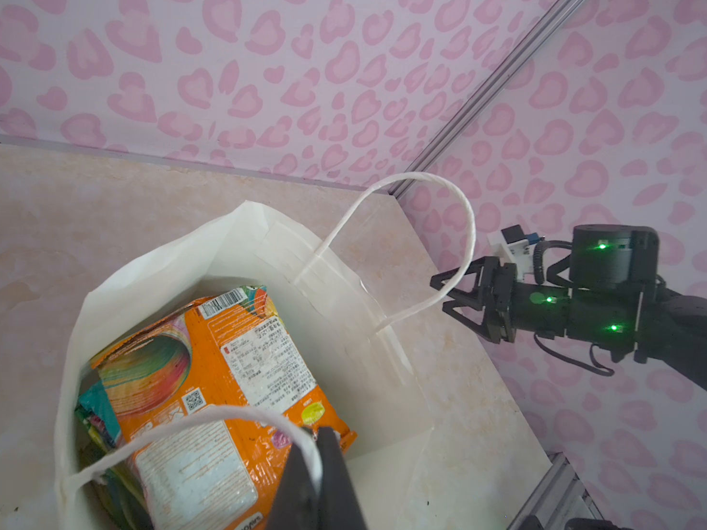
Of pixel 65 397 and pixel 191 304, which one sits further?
pixel 191 304

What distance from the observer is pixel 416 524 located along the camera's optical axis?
471mm

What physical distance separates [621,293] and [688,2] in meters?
0.591

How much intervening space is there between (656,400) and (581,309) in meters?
0.470

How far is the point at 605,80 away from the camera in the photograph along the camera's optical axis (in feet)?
2.318

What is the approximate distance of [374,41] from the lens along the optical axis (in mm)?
587

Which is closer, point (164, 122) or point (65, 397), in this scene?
point (65, 397)

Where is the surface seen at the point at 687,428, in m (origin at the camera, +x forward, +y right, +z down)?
(0.668, 0.590, 0.273)

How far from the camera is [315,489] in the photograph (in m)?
0.070

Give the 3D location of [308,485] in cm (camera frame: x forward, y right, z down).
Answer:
(7.0, -1.0, 4.5)

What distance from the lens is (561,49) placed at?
0.746 metres

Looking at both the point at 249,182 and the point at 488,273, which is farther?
the point at 249,182

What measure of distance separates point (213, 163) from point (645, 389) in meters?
0.937

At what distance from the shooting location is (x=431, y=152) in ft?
3.067

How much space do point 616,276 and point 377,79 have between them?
51.2cm

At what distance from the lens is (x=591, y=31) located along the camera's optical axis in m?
0.713

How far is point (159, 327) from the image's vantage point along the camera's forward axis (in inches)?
8.63

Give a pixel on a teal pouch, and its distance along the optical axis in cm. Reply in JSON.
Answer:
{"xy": [96, 405], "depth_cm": 19.2}
